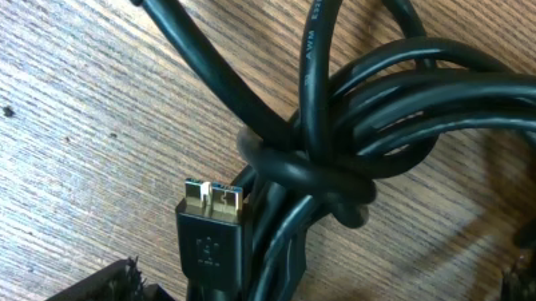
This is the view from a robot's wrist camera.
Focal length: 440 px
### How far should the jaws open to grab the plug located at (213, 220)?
~0.6in.

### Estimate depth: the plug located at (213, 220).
~3.4in.

